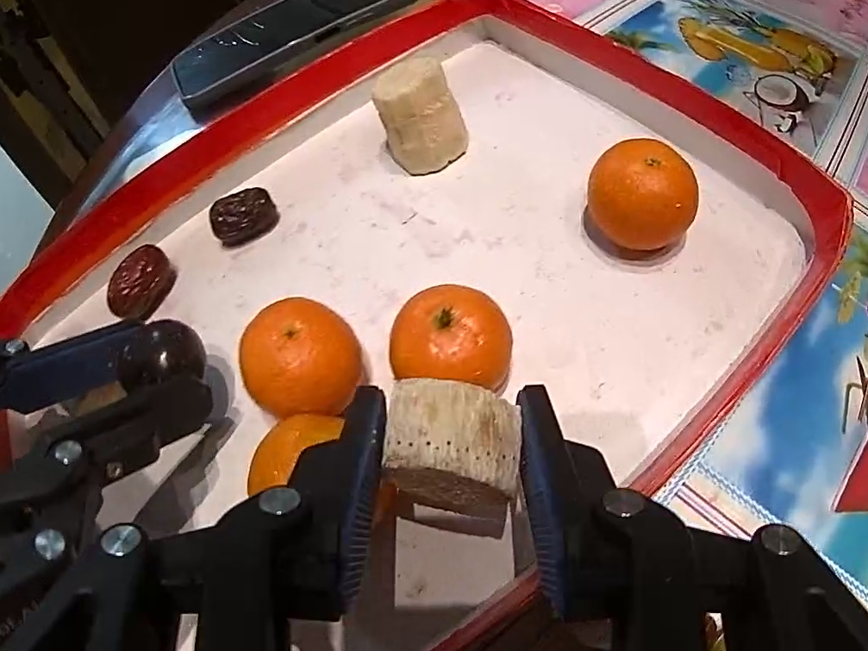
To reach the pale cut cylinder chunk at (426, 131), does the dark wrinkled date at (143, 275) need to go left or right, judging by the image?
right
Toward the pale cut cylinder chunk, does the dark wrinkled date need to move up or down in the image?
up
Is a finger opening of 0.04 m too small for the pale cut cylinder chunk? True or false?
false
